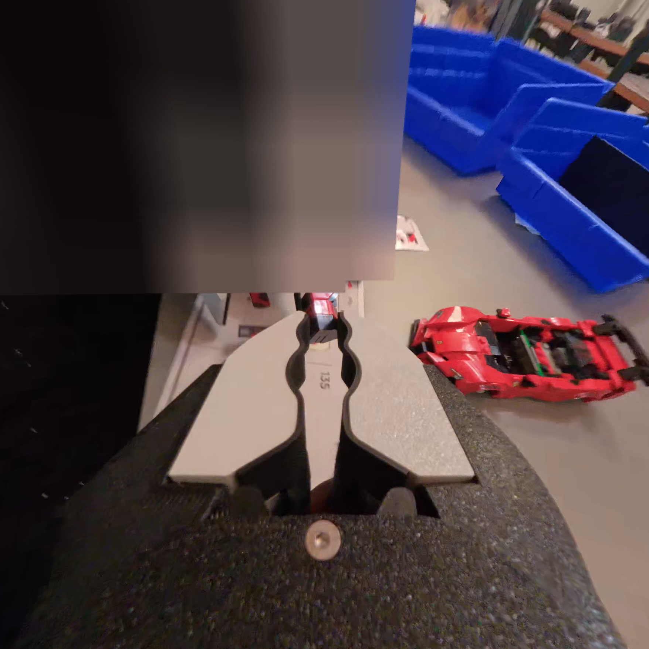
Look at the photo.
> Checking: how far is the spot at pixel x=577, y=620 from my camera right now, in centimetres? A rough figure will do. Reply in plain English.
Looking through the camera, the spot at pixel x=577, y=620 is about 4 centimetres away.
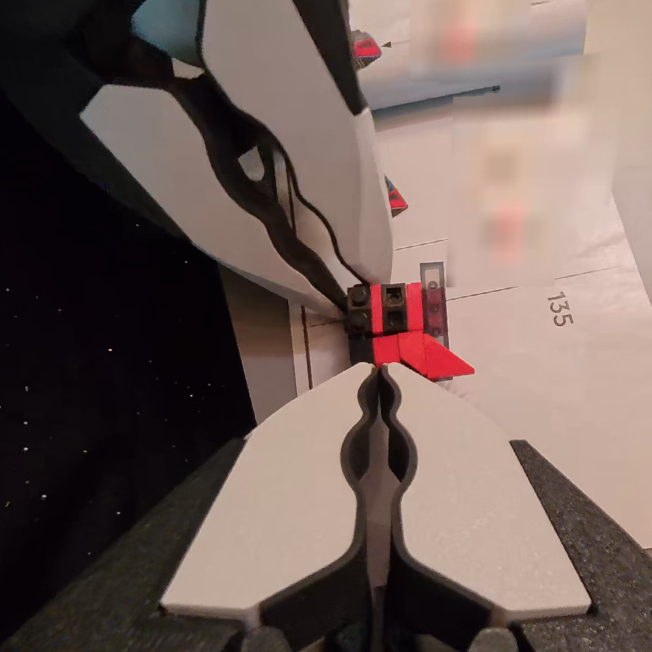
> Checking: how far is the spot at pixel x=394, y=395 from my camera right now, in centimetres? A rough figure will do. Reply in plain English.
Looking through the camera, the spot at pixel x=394, y=395 is about 11 centimetres away.
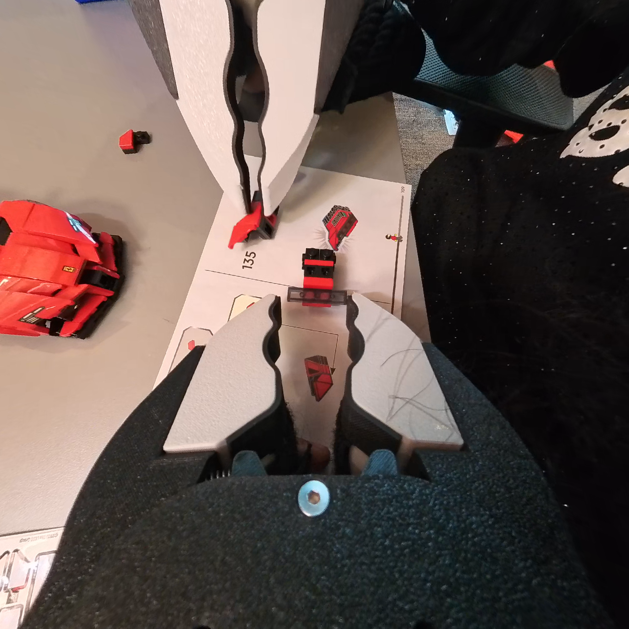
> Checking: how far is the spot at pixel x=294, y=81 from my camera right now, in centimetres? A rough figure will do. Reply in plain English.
Looking through the camera, the spot at pixel x=294, y=81 is about 11 centimetres away.
